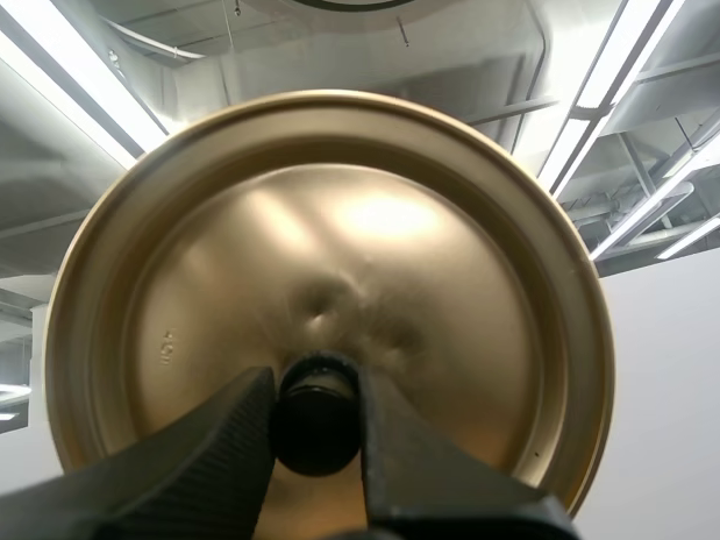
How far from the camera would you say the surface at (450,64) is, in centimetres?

Estimated at 194.9cm.

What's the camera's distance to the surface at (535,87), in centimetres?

215.4cm.

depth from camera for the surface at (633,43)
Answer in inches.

67.7in from the camera.

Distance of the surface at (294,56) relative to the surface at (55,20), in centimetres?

Somewhere around 84.3cm.

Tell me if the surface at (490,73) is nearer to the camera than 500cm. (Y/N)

Y

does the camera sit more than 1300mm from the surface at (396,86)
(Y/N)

Y

